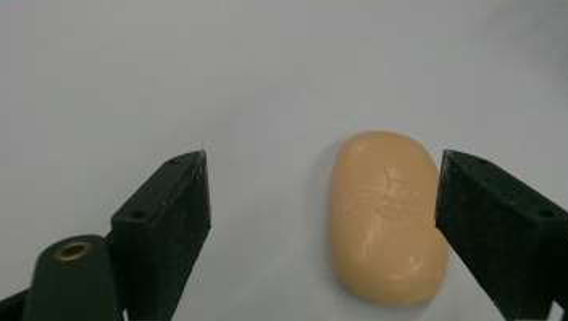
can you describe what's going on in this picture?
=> a dark two-fingered gripper is open above a plain, pale surface. a smooth, rounded tan item that looks like a bar of soap sits between the fingers, close to the right one.
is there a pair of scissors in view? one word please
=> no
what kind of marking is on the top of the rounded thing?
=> it has a faint, worn imprint that looks like it was pressed into it.
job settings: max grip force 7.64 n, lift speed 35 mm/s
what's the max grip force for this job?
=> 7.64 n
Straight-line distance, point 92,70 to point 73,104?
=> Roughly 3.3 cm.
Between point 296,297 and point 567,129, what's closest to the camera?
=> Looks like point 296,297.
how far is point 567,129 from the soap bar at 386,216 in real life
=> They're about 15.6 cm apart.
